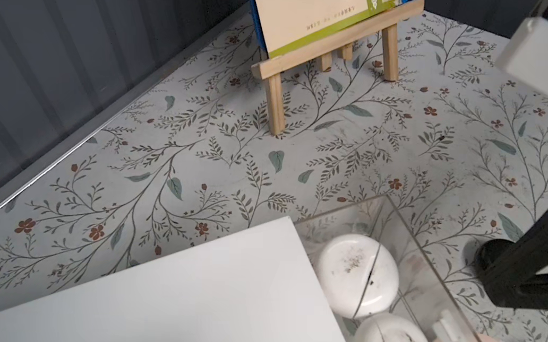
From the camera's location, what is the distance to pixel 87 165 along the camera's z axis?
0.404 m

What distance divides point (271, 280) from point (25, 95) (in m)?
0.381

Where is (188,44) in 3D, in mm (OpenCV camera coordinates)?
(-134, -179, 587)

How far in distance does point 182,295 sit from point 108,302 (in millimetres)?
35

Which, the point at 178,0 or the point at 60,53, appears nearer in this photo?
the point at 60,53

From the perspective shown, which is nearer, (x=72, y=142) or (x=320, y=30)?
(x=320, y=30)

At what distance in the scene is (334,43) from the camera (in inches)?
16.04

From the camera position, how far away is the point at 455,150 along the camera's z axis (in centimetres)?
42.5

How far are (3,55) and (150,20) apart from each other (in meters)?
0.189

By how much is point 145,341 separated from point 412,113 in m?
0.412

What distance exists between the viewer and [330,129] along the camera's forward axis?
0.444 metres

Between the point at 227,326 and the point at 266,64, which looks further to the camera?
the point at 266,64

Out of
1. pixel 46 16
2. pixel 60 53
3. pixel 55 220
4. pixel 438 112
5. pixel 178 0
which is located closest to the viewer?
pixel 55 220

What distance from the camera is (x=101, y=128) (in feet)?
1.496

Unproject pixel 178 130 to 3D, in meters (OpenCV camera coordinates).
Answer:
(-0.117, -0.043, 0.441)

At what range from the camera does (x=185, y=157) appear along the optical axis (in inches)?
16.28

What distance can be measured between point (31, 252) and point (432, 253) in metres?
0.388

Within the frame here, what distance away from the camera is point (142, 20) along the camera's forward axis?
1.631 ft

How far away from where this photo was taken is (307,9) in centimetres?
38.5

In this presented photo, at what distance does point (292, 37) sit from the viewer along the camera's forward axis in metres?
0.387

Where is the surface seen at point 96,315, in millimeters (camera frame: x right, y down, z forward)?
(-82, 63, 156)

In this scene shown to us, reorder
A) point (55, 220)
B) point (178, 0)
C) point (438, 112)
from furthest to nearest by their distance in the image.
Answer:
point (178, 0)
point (438, 112)
point (55, 220)

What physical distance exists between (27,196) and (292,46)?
31.7 centimetres
